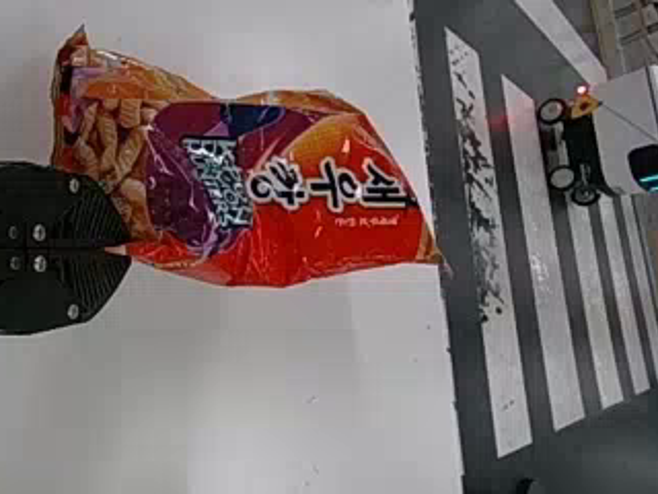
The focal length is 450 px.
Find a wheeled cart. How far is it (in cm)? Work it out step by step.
Position in the image: (638, 128)
Edges: (599, 85), (626, 195)
Span in the image = √((626 - 599)² + (195 - 85)²) = 113 px
Real span ≈ 77.3 cm
Distance = focal length × real span / span in the image = 450 × 77.3 / 113 = 307.8 cm
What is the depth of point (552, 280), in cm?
290.5
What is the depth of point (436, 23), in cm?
244.4
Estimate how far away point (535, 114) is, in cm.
328.3
